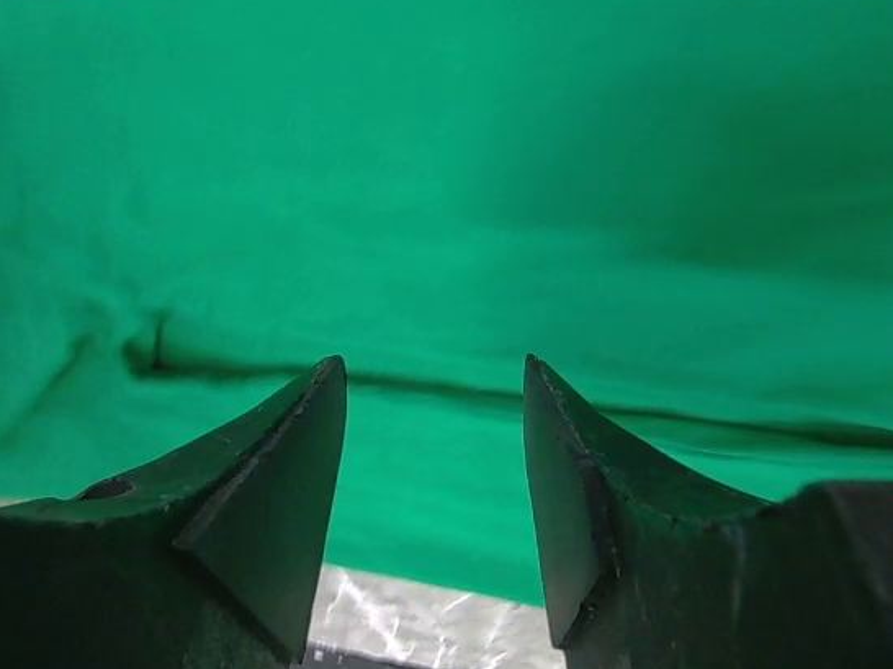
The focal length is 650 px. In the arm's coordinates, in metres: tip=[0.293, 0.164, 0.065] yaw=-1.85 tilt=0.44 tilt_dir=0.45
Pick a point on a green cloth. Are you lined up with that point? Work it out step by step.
Green cloth: pixel (673, 177)
Where the gripper would land: (487, 273)
Gap right in the picture ≈ 0.046 m
Gap up in the picture ≈ 0.034 m
Picture right, in the arm's axes = (cos(yaw), sin(yaw)) = (cos(-1.85), sin(-1.85)) = (-0.276, -0.961)
Picture up, in the arm's axes = (-sin(yaw), cos(yaw)) = (0.961, -0.276)
Move = gap right × picture right + gap up × picture up = 0.046 × (-0.276, -0.961) + 0.034 × (0.961, -0.276) = (0.020, -0.054) m
Target = tip + move = (0.293, 0.164) + (0.020, -0.054) = (0.313, 0.110) m
Distance to move = √(0.020² + (-0.054)²) = 0.058 m
Lined up (within 0.02 m)? 0.058 ≥ 0.02, so no
